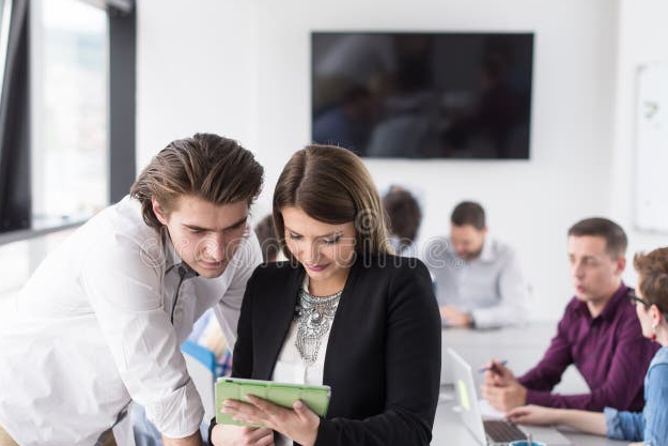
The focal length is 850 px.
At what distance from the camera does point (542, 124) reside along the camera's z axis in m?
5.58

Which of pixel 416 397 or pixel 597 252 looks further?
pixel 597 252

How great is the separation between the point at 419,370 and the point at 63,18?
4250mm

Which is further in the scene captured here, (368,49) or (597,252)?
(368,49)

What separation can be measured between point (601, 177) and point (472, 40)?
3.94 ft

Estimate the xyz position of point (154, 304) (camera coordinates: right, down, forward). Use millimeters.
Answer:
(-351, 159, 1653)

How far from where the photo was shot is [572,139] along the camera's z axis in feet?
18.3

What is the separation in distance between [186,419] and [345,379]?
32 centimetres

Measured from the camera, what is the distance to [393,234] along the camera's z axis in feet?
13.0

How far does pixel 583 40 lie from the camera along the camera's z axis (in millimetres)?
5531

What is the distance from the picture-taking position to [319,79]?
5521 mm

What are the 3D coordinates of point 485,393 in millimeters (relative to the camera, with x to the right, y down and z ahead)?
(456, 511, 2577)

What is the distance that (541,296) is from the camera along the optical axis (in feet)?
18.4

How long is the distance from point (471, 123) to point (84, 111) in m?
2.50

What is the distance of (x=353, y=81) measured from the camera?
552cm

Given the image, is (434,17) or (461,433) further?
(434,17)

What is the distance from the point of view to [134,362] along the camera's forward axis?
1.63m

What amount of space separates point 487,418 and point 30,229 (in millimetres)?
2477

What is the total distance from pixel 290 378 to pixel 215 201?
0.40m

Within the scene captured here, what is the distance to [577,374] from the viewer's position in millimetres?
3326

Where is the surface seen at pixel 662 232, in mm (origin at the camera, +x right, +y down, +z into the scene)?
(2028, 60, 5363)

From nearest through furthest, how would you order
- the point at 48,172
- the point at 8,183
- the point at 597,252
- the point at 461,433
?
the point at 461,433
the point at 597,252
the point at 8,183
the point at 48,172

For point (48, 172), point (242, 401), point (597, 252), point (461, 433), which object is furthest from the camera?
point (48, 172)
